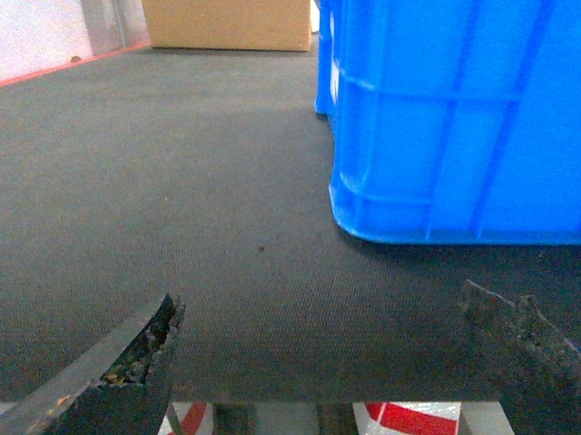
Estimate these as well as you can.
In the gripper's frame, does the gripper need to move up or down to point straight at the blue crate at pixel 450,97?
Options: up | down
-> up
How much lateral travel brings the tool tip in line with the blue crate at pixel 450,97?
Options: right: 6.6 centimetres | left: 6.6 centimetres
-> right: 6.6 centimetres
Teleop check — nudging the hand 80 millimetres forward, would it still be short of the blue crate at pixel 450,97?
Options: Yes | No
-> Yes
